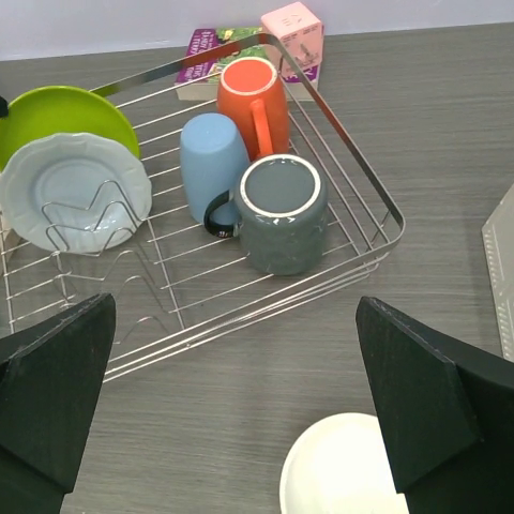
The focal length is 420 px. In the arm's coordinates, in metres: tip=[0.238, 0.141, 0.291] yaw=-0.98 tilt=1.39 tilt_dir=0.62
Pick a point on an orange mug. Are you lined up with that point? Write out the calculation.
Orange mug: pixel (253, 99)
Spot straight below the gripper: (294, 421)
Offset right in the picture ≈ -0.013 m
Offset up in the picture ≈ 0.275 m
Picture right, in the arm's axes = (cos(yaw), sin(yaw)) = (cos(-0.98), sin(-0.98)) = (0.557, -0.830)
Picture up, in the arm's axes = (-sin(yaw), cos(yaw)) = (0.830, 0.557)
Move = offset right · picture right + offset up · picture up = -0.013 · (0.557, -0.830) + 0.275 · (0.830, 0.557) = (0.221, 0.164) m
Goal = tip + move = (0.238, 0.141) + (0.221, 0.164) = (0.459, 0.305) m
Length of the move = √(0.221² + 0.164²) = 0.275 m
Lined up (within 0.02 m)? 0.275 ≥ 0.02, so no
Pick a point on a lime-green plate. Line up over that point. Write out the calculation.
Lime-green plate: pixel (45, 111)
Spot straight below the gripper: (294, 421)
Offset right in the picture ≈ -0.227 m
Offset up in the picture ≈ 0.282 m
Picture right, in the arm's axes = (cos(yaw), sin(yaw)) = (cos(-0.98), sin(-0.98)) = (0.557, -0.830)
Picture up, in the arm's axes = (-sin(yaw), cos(yaw)) = (0.830, 0.557)
Move = offset right · picture right + offset up · picture up = -0.227 · (0.557, -0.830) + 0.282 · (0.830, 0.557) = (0.108, 0.345) m
Goal = tip + move = (0.238, 0.141) + (0.108, 0.345) = (0.346, 0.486) m
Length of the move = √(0.108² + 0.345²) = 0.362 m
Lined up before moving (within 0.02 m)? 0.362 ≥ 0.02, so no
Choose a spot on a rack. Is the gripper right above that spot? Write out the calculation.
Rack: pixel (186, 289)
Spot straight below the gripper: (294, 421)
Offset right in the picture ≈ -0.110 m
Offset up in the picture ≈ 0.139 m
Picture right, in the arm's axes = (cos(yaw), sin(yaw)) = (cos(-0.98), sin(-0.98)) = (0.557, -0.830)
Picture up, in the arm's axes = (-sin(yaw), cos(yaw)) = (0.830, 0.557)
Move = offset right · picture right + offset up · picture up = -0.110 · (0.557, -0.830) + 0.139 · (0.830, 0.557) = (0.054, 0.169) m
Goal = tip + move = (0.238, 0.141) + (0.054, 0.169) = (0.292, 0.310) m
Length of the move = √(0.054² + 0.169²) = 0.177 m
Lined up (within 0.02 m)? 0.177 ≥ 0.02, so no
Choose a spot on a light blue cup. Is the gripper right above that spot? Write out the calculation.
Light blue cup: pixel (214, 161)
Spot straight below the gripper: (294, 421)
Offset right in the picture ≈ -0.050 m
Offset up in the picture ≈ 0.204 m
Picture right, in the arm's axes = (cos(yaw), sin(yaw)) = (cos(-0.98), sin(-0.98)) = (0.557, -0.830)
Picture up, in the arm's axes = (-sin(yaw), cos(yaw)) = (0.830, 0.557)
Move = offset right · picture right + offset up · picture up = -0.050 · (0.557, -0.830) + 0.204 · (0.830, 0.557) = (0.141, 0.155) m
Goal = tip + move = (0.238, 0.141) + (0.141, 0.155) = (0.379, 0.296) m
Length of the move = √(0.141² + 0.155²) = 0.210 m
Lined up (within 0.02 m)? 0.210 ≥ 0.02, so no
